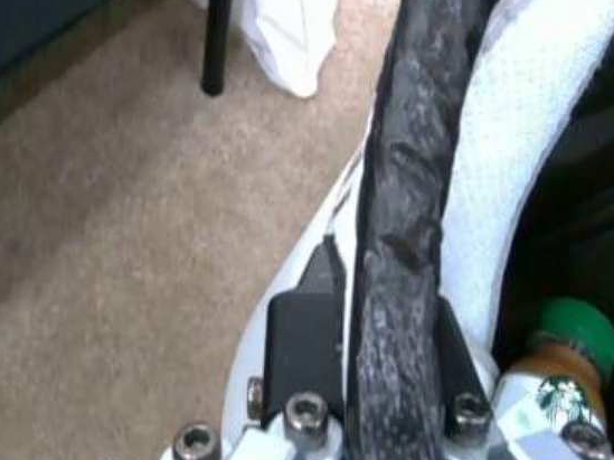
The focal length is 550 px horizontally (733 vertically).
Q1. I want to know how far the spot at x=163, y=357 is from the camera.
(a) 67.4 cm
(b) 95.9 cm
(c) 47.4 cm
(d) 136.4 cm
A1. c

Q2. What distance is the green-capped bottle at x=565, y=373 from the camera at?
(a) 50.9 cm
(b) 24.6 cm
A2. b

Q3. Is the spot at x=129, y=119 nearer to the point the photo was taken from than the spot at x=414, y=442?
(a) Yes
(b) No
A3. b

